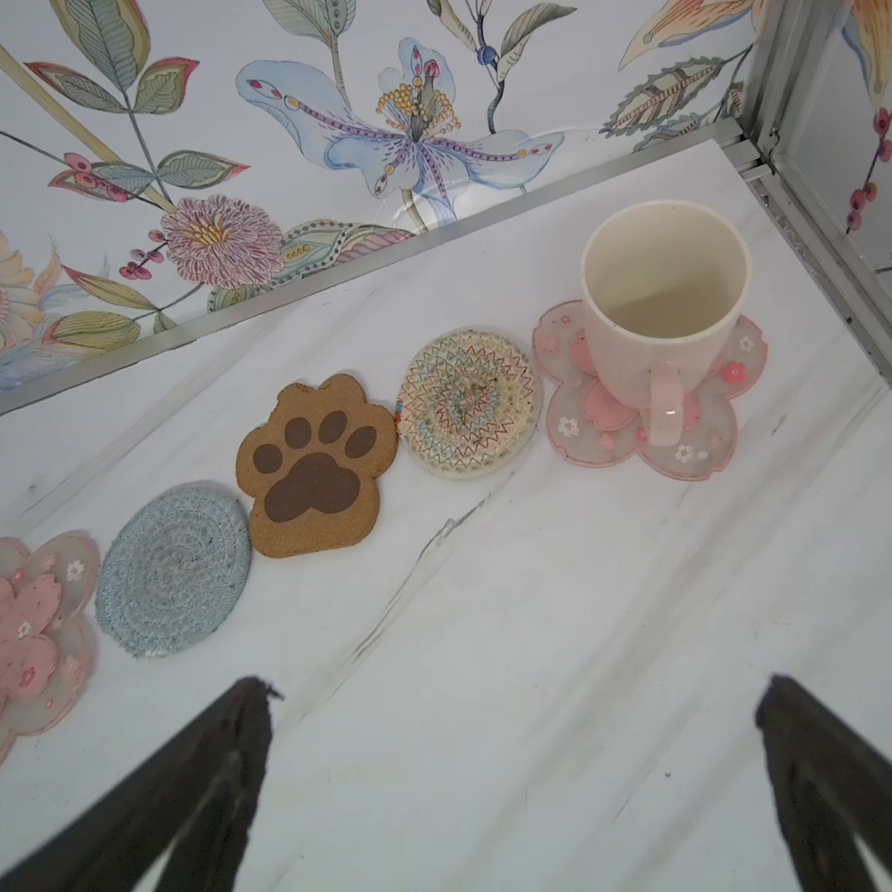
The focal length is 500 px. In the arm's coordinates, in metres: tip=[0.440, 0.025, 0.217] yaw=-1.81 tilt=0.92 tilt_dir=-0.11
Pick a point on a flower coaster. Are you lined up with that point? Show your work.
Flower coaster: pixel (567, 432)
Going straight down, the gripper lands at: (567, 686)
Gap right in the image ≈ 0.009 m
Gap up in the image ≈ 0.141 m
Image right, in the arm's axes = (cos(yaw), sin(yaw)) = (cos(-1.81), sin(-1.81)) = (-0.237, -0.972)
Image up, in the arm's axes = (-sin(yaw), cos(yaw)) = (0.972, -0.237)
Move = gap right × image right + gap up × image up = 0.009 × (-0.237, -0.972) + 0.141 × (0.972, -0.237) = (0.135, -0.042) m
Target = tip + move = (0.440, 0.025) + (0.135, -0.042) = (0.575, -0.017) m
Distance to move = √(0.135² + (-0.042)²) = 0.141 m
Lined up (within 0.02 m)? 0.141 ≥ 0.02, so no
